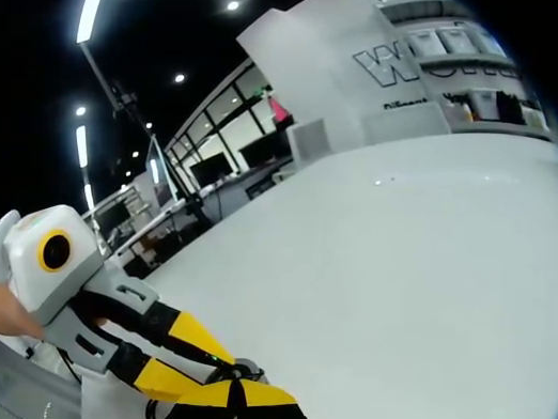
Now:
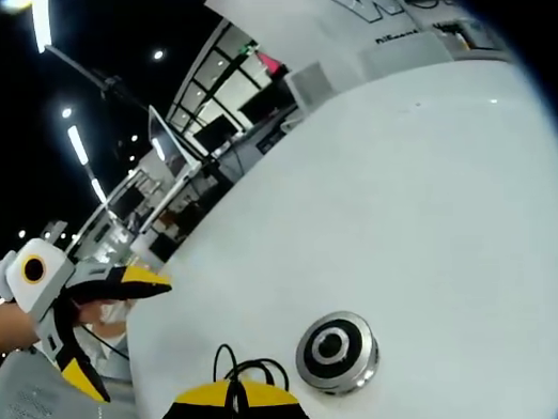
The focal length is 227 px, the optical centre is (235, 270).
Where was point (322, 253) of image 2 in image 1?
[256, 310]
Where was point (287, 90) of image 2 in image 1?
[286, 142]
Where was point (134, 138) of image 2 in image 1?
[135, 154]
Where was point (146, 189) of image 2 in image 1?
[134, 208]
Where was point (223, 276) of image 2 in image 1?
hidden
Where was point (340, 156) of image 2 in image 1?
[305, 221]
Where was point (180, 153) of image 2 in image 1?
[168, 186]
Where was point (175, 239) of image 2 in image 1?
[150, 265]
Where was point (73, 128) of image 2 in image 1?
[81, 128]
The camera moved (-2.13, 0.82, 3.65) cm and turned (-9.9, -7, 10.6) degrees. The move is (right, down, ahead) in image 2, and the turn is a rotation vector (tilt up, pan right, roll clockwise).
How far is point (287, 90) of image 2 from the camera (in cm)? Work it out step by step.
Same point in image 1: (286, 142)
Lens distortion: too large to triangulate
Estimated depth ≈ 162.6 cm
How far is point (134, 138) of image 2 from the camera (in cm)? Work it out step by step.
Same point in image 1: (135, 154)
Lens distortion: too large to triangulate
Estimated depth ≈ 339.8 cm
